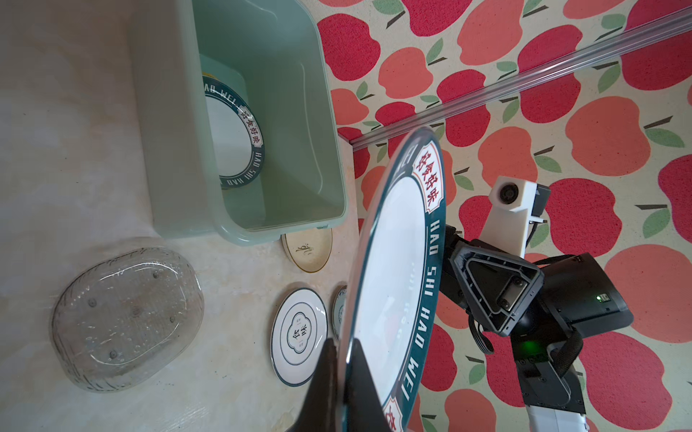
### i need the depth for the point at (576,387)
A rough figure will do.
28 cm.

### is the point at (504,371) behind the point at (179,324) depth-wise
Yes.

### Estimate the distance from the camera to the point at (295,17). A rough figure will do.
42 cm.

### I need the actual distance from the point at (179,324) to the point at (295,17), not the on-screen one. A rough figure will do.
50 cm.

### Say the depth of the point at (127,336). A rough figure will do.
30 cm.

